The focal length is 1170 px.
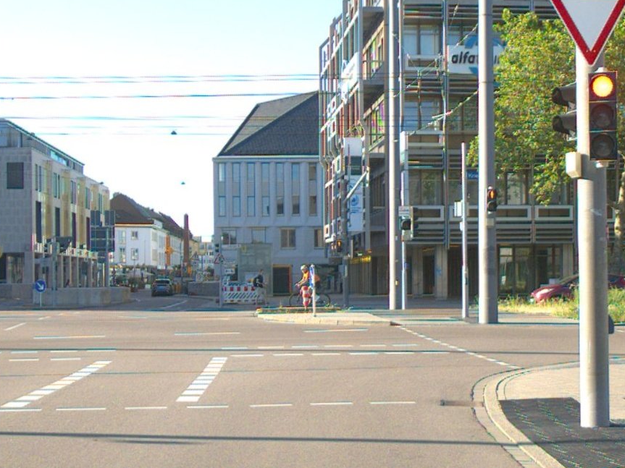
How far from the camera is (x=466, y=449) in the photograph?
32.5ft

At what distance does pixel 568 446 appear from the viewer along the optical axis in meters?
9.93

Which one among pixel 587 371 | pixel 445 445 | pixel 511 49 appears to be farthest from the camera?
pixel 511 49

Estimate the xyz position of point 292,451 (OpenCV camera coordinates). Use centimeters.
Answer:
(-17, 175, 987)

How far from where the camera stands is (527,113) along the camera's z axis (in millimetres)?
58040

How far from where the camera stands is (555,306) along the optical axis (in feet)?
119

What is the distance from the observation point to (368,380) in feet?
51.6

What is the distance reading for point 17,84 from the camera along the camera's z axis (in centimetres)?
3392

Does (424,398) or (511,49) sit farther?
(511,49)

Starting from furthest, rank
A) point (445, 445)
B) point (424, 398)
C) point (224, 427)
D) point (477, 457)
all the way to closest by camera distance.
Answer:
1. point (424, 398)
2. point (224, 427)
3. point (445, 445)
4. point (477, 457)

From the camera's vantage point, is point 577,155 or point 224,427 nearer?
point 224,427

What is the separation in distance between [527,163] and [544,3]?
5602 cm

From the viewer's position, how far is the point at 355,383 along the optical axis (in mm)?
15486

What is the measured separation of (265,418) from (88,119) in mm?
23276

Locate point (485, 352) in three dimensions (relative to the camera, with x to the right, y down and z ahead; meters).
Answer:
(3.14, 2.04, 21.01)

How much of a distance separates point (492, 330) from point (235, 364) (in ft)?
30.1

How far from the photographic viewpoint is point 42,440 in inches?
408

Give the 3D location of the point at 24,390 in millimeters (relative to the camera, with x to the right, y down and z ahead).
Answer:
(-3635, 1880, 14814)

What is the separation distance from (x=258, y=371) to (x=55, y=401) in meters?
4.64

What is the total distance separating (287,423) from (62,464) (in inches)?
118

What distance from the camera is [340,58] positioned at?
77.3 metres

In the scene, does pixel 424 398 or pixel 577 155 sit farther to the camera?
pixel 577 155

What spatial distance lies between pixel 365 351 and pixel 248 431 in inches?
408
